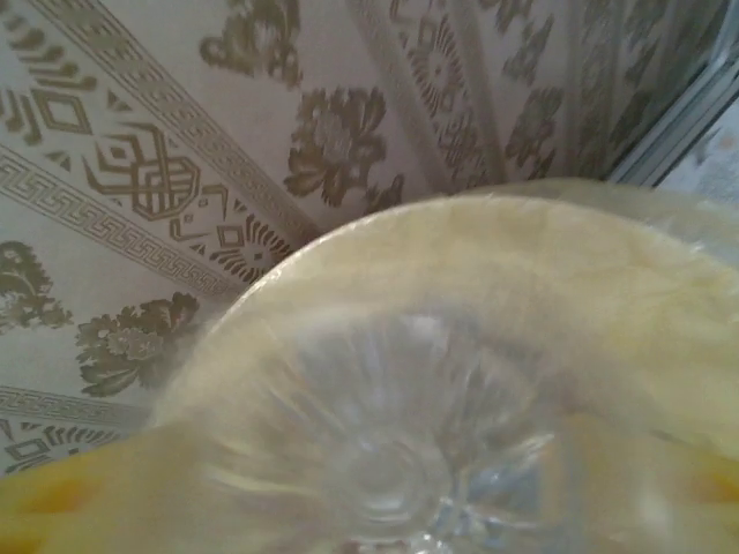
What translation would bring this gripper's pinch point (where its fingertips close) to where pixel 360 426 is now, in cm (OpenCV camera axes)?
(-0.8, 3.7, 12.2)

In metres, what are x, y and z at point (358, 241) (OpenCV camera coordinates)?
(-0.007, -0.016, 0.204)

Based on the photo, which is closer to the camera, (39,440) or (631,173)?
(39,440)

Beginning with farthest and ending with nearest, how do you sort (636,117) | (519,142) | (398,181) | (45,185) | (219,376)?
(636,117) > (519,142) > (398,181) > (219,376) > (45,185)

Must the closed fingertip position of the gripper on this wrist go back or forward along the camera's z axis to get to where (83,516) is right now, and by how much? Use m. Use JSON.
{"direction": "back", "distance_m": 0.036}

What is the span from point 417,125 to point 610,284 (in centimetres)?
14.1

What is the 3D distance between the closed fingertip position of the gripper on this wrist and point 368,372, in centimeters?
12.5

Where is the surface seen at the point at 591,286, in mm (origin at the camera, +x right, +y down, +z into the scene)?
(89, 4, 183)

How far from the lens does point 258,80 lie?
7.08 inches

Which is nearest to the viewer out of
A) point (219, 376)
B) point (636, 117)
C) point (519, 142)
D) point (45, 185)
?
point (45, 185)

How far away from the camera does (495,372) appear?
0.691 feet

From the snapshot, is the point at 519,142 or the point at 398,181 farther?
the point at 519,142

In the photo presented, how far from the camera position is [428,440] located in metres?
0.209

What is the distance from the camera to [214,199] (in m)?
0.200

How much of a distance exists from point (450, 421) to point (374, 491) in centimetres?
4.8

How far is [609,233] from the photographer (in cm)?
15.9

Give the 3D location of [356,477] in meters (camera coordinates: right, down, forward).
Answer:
(-0.008, 0.094, 0.210)

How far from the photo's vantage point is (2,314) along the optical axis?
169 millimetres

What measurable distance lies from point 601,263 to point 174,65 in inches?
6.76

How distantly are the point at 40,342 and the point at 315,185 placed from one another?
142 mm

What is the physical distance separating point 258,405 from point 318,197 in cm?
11.1

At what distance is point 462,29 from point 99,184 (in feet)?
0.631

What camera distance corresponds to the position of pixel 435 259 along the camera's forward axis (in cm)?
20.9

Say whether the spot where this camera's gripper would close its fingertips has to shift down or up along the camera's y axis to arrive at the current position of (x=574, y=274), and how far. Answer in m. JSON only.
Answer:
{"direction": "up", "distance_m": 0.036}

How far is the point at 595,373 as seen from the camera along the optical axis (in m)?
0.198

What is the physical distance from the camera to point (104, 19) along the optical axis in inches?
5.36

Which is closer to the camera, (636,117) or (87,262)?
(87,262)
